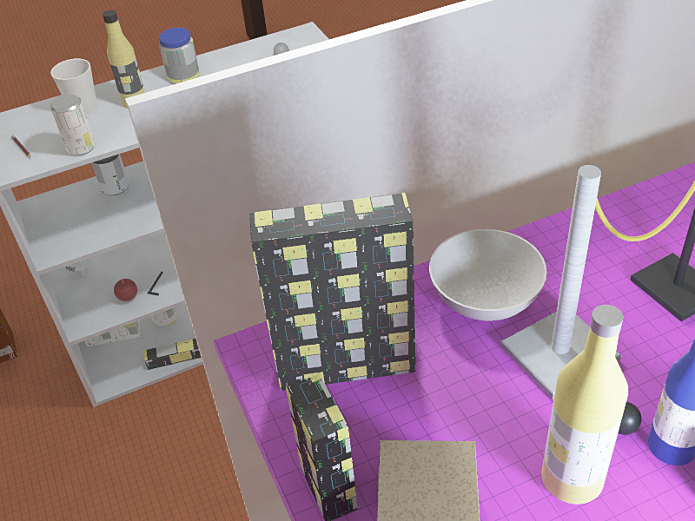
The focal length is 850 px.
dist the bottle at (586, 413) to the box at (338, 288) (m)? Taking depth into account, the bottle at (586, 413) and the box at (338, 288) are 0.33 meters apart.
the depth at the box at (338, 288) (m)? The range from the camera to the box at (338, 288) is 1.06 meters.
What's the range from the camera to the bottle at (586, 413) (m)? The distance between the lens and the bottle at (586, 413) is 0.91 meters.
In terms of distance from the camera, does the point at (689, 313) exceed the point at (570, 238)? yes
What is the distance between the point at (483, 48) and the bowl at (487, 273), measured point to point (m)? The segment joining the point at (483, 48) and the bowl at (487, 273) has a length of 0.35 meters.
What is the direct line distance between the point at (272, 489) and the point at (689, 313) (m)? Measured point to point, the point at (272, 489) and the point at (689, 313) are 1.01 meters apart.
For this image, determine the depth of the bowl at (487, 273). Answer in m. From the viewpoint of this photo, the bowl at (487, 273) is 1.32 meters away.
